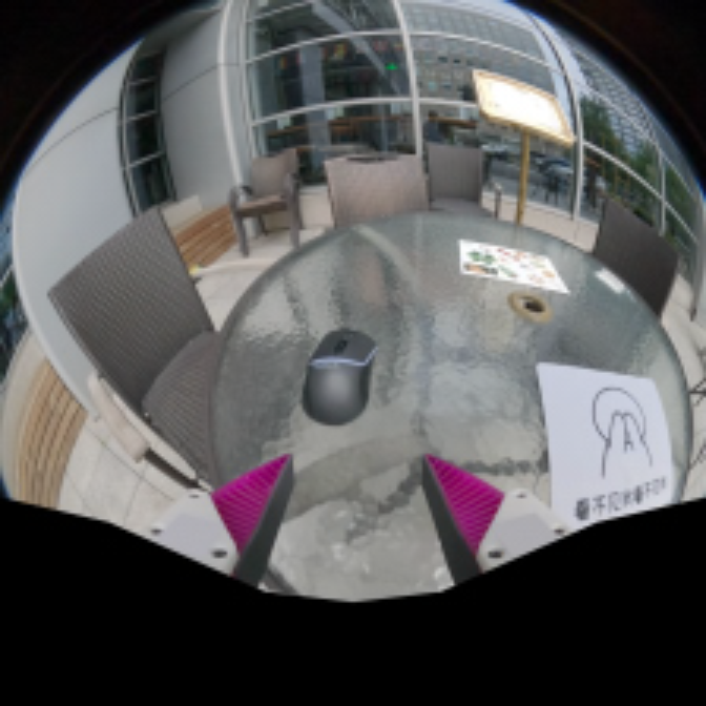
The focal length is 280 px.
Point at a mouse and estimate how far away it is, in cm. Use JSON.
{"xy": [335, 386], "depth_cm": 24.6}
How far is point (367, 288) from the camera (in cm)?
41.3
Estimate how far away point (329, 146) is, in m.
2.371
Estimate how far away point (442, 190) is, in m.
2.022
